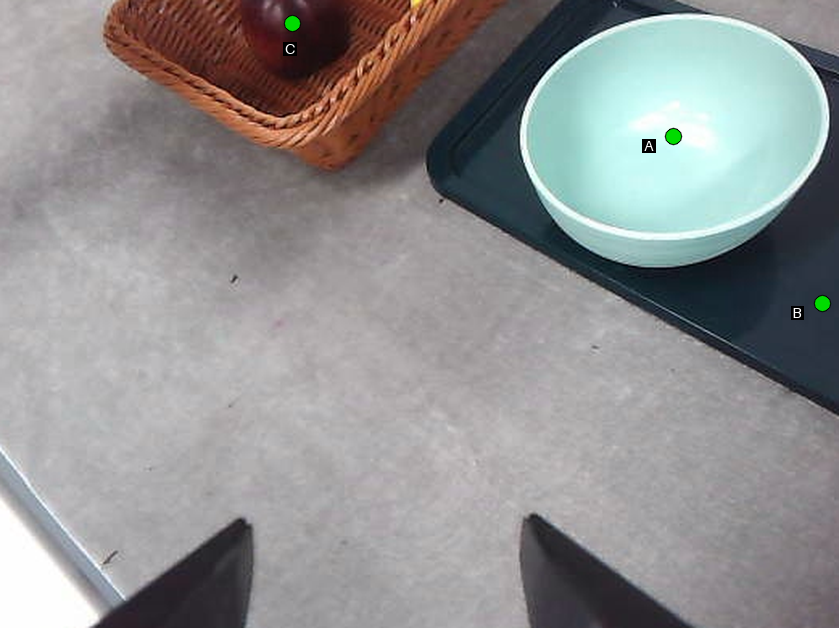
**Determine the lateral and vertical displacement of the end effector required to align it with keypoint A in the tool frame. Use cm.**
Right by 14.3 cm and up by 4.8 cm

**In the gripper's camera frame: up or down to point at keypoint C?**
Up

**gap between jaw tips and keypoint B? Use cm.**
27.0 cm

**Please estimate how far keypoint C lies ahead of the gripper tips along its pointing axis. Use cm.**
34.2 cm

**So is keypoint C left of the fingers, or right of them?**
Left

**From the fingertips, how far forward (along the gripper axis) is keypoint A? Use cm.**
27.3 cm

